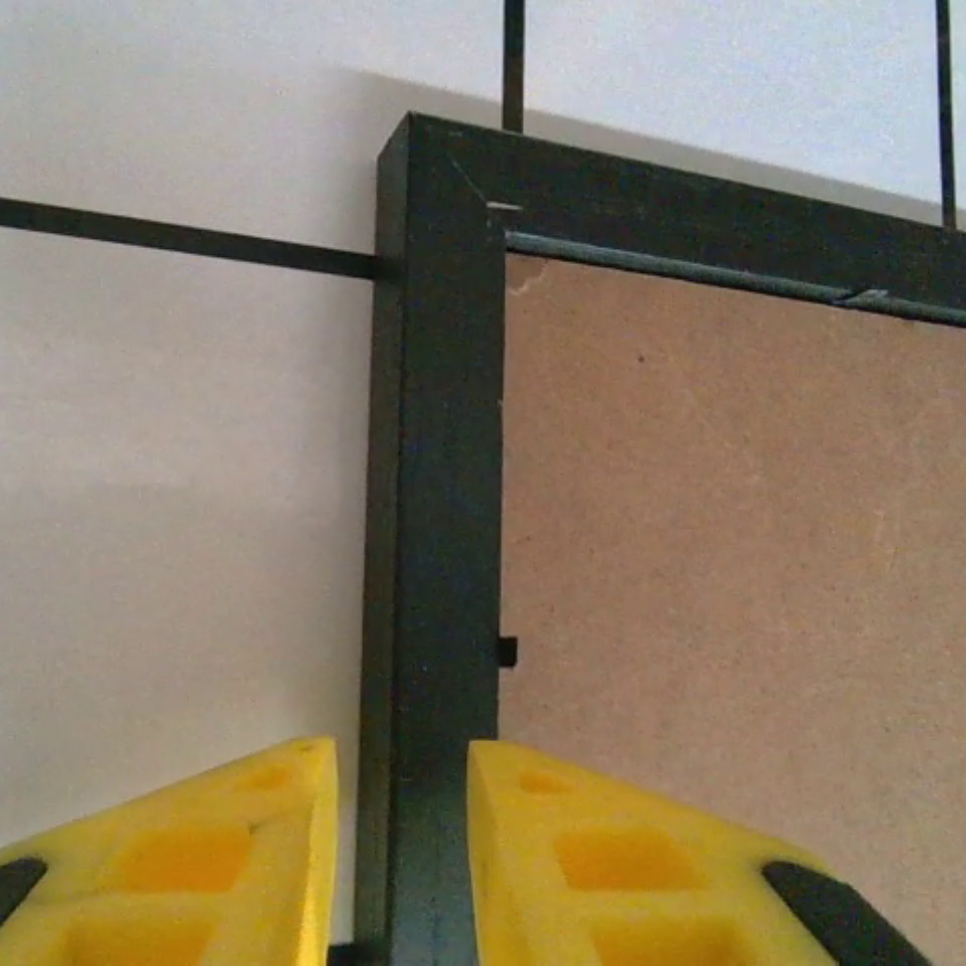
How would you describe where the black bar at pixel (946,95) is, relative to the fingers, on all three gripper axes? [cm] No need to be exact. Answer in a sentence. The black bar at pixel (946,95) is 11 centimetres right, 7 centimetres up and 12 centimetres forward.
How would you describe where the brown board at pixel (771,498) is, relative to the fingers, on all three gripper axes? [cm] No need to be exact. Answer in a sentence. The brown board at pixel (771,498) is 6 centimetres right, 1 centimetre up and 5 centimetres forward.
